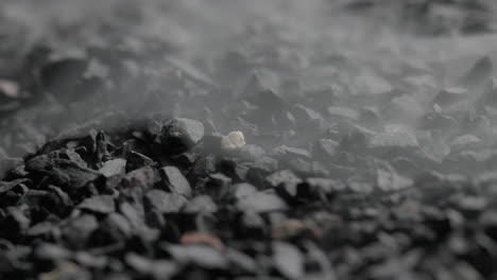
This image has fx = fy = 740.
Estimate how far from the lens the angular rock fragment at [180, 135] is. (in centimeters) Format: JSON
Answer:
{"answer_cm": 40.5}
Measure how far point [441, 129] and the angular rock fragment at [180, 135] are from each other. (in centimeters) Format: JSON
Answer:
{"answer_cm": 14.2}
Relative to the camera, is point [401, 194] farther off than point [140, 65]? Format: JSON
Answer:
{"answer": false}
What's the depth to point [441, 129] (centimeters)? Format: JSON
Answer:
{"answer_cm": 40.5}
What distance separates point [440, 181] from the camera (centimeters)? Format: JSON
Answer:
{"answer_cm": 34.9}
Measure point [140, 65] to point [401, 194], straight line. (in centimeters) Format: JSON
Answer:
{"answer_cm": 24.5}
